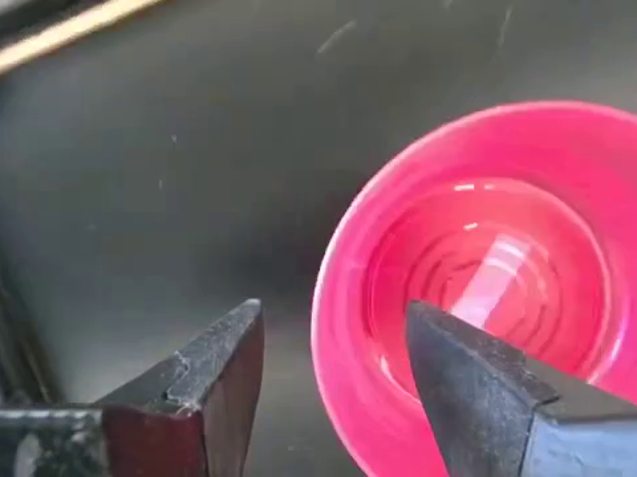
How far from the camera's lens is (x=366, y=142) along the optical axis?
0.520 feet

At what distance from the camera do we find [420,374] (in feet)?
0.318

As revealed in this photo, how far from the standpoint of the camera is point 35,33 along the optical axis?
161 mm

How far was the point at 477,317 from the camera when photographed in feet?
0.511

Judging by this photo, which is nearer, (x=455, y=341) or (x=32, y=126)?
(x=455, y=341)

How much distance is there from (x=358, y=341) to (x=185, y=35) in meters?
0.131

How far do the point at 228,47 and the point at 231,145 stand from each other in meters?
0.037

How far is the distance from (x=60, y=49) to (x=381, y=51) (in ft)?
0.408

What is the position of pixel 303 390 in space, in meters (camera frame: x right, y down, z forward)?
(-0.006, 0.058, 0.165)

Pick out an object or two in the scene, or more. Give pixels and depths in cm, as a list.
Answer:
- magenta bowl (506,280): 15.5 cm

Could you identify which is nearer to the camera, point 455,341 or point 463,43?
point 455,341

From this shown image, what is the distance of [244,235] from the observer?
0.162 m

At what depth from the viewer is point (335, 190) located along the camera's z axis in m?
0.160

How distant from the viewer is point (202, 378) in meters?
0.065

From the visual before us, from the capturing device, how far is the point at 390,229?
0.505 feet

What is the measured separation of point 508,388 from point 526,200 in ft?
0.340

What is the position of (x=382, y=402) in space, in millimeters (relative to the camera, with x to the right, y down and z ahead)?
(22, 56, 147)
